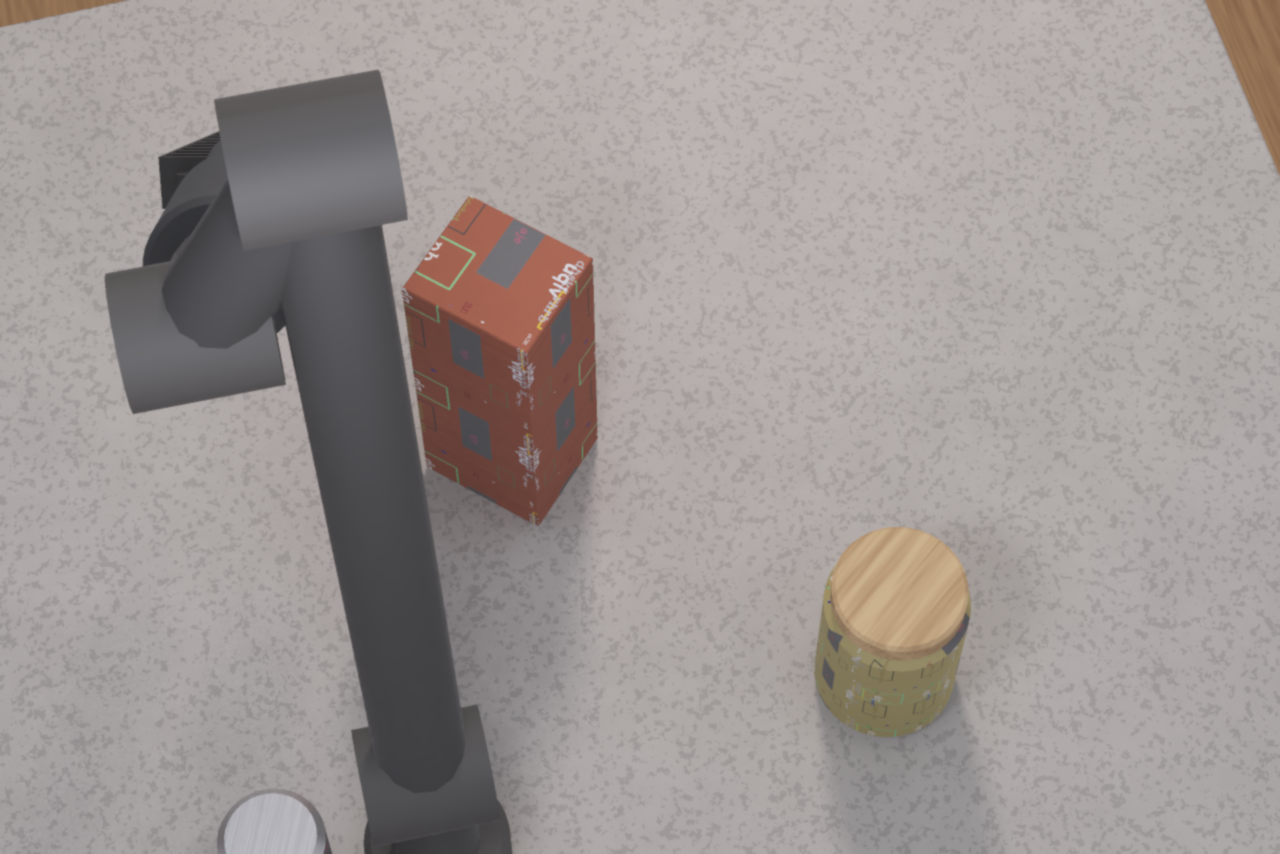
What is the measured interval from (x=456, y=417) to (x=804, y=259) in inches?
10.28

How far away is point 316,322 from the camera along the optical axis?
3.852ft

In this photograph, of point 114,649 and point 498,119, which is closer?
point 114,649

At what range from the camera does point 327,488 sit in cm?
126.6

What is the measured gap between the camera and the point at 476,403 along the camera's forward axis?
157.5cm

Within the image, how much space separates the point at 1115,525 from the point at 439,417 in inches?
15.14

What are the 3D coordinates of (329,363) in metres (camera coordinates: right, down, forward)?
(-0.124, -0.025, 1.192)

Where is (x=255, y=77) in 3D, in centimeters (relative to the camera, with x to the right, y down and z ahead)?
(-23.4, -21.3, 181.0)

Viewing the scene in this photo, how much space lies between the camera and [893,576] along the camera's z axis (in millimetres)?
1527

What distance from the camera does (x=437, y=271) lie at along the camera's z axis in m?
1.512

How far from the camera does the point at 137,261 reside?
1750 millimetres

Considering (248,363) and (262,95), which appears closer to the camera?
(262,95)

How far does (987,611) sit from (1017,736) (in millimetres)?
75

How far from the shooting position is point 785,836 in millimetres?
1587

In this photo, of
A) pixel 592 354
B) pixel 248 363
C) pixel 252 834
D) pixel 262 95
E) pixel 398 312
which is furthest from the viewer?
pixel 398 312

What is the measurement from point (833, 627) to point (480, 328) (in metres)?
0.239

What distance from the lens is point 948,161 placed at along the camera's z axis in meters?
1.782
